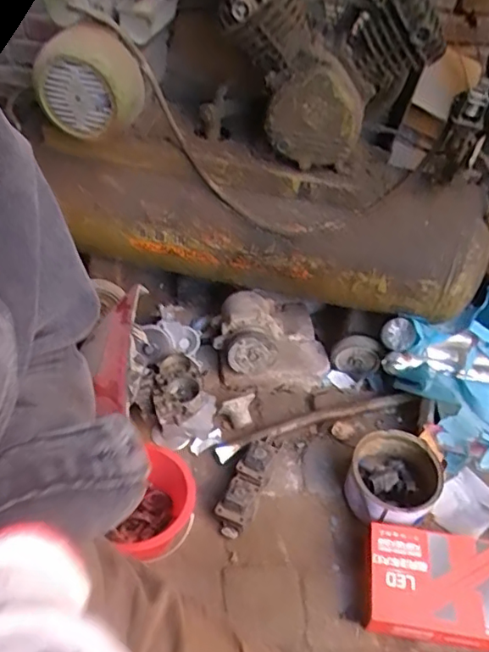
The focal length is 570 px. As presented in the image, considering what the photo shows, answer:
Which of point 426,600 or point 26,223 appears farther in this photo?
point 426,600

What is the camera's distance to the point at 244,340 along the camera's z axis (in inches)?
42.19

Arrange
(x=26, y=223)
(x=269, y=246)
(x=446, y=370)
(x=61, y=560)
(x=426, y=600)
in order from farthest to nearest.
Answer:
(x=446, y=370) > (x=269, y=246) > (x=426, y=600) > (x=26, y=223) > (x=61, y=560)

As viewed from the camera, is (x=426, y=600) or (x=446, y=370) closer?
(x=426, y=600)

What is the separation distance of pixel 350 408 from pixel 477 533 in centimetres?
30.9

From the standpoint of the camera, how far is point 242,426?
1.086 m

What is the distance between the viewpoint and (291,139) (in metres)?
0.904

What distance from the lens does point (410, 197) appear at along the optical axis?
97.3 centimetres

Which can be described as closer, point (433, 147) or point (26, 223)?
point (26, 223)

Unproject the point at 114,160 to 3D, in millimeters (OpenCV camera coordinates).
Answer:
(-229, -292, 1010)

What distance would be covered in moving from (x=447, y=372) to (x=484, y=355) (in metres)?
0.087

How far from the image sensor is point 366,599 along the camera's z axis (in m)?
0.875

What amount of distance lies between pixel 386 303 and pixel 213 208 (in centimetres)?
36.8

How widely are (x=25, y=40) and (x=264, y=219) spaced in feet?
2.432

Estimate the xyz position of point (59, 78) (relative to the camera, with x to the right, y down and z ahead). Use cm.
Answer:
(-27.5, -36.9, 85.3)

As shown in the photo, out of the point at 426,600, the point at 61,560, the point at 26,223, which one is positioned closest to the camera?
the point at 61,560

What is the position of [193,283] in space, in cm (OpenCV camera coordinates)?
(-11.5, -9.6, 129.1)

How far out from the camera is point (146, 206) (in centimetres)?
101.3

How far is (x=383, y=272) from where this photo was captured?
40.06 inches

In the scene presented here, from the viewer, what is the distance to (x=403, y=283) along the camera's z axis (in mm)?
1027

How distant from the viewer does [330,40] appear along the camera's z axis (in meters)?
0.842

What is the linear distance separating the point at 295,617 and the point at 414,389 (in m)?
0.462

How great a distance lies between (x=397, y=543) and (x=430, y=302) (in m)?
0.437
